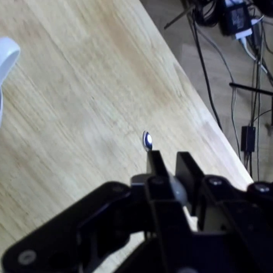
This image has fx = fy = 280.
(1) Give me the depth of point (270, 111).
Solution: Roughly 55.8 in from the viewpoint.
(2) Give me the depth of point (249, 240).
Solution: Roughly 3.4 in from the viewpoint.
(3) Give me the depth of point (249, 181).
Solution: Roughly 18.2 in from the viewpoint.
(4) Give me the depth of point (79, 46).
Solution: Roughly 14.3 in from the viewpoint.
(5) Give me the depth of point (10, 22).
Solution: Roughly 13.1 in from the viewpoint.
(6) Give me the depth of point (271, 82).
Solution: Roughly 55.8 in from the viewpoint.
